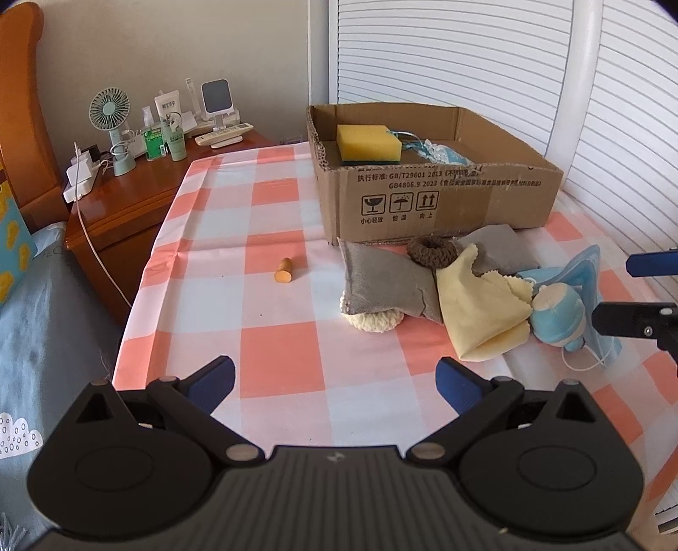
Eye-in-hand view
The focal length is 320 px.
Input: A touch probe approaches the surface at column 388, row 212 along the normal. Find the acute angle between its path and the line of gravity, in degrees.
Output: 90°
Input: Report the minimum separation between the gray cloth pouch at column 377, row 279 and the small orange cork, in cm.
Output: 4.2 cm
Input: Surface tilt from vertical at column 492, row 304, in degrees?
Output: 76°
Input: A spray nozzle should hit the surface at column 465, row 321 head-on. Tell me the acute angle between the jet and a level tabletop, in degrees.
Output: 71°
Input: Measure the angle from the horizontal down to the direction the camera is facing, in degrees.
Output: 45°
